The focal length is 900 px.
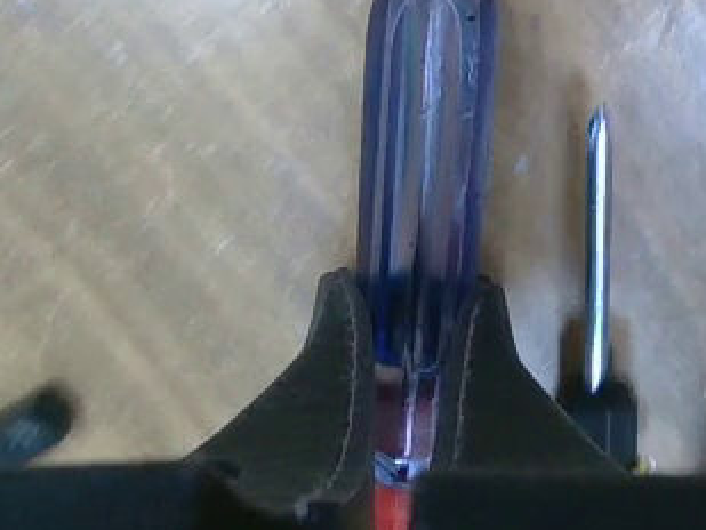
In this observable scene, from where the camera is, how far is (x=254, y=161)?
0.151 metres

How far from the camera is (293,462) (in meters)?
0.080

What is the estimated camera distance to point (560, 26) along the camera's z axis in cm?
13.2

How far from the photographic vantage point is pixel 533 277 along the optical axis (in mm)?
152

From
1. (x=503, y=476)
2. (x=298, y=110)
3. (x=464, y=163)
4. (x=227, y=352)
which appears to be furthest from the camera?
(x=227, y=352)

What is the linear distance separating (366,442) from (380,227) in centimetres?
4.9

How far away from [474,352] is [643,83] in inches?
2.16

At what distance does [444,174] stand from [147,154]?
5.6 centimetres

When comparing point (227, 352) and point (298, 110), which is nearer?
point (298, 110)

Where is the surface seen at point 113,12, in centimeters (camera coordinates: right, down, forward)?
(-3.8, -4.0, 14.4)

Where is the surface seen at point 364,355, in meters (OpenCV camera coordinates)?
(0.002, 0.011, 0.111)

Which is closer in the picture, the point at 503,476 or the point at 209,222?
the point at 503,476

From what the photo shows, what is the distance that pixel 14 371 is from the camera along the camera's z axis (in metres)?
0.180

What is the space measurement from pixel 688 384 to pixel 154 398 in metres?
0.099

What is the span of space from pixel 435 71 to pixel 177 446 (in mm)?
97

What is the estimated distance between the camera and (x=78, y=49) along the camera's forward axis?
148mm

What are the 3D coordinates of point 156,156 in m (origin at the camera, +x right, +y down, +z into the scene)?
(-0.033, -0.018, 0.154)

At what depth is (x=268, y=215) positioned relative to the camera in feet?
0.511

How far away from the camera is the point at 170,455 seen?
0.601 ft

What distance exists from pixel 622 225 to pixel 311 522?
0.111 metres

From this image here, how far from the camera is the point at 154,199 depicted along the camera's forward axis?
0.158 metres

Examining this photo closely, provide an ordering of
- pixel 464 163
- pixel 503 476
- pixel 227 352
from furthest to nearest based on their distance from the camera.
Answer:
pixel 227 352, pixel 464 163, pixel 503 476

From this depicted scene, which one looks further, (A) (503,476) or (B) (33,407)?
(B) (33,407)
